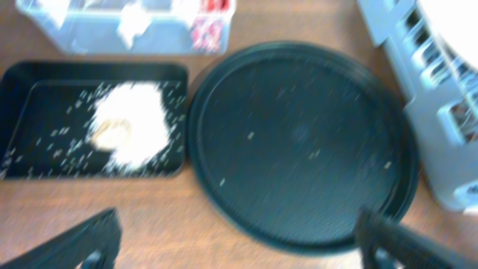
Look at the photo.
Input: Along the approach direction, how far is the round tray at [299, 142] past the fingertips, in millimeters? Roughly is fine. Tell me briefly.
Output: Something like 277mm.
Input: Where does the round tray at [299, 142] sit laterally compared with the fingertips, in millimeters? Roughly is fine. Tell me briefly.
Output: Estimate: 97mm to the right.
